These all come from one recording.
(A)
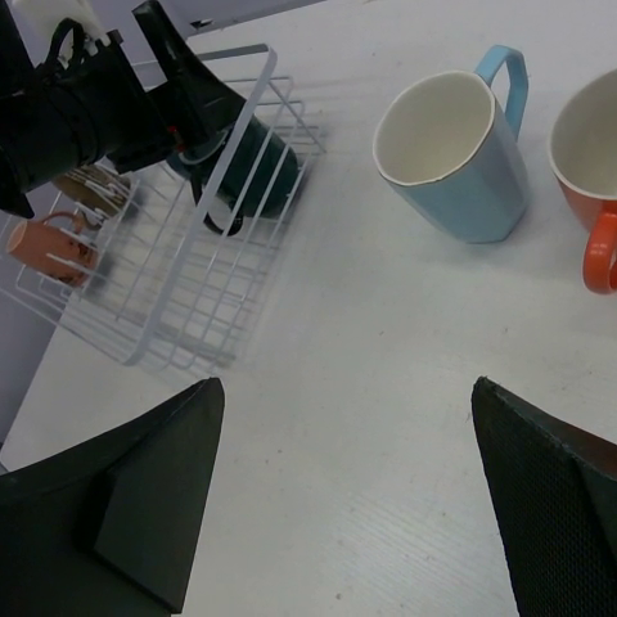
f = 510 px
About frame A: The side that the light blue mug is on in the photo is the right.
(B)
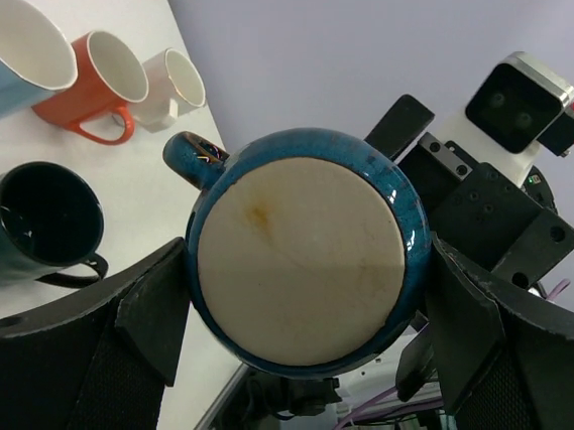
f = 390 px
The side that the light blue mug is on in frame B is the left.
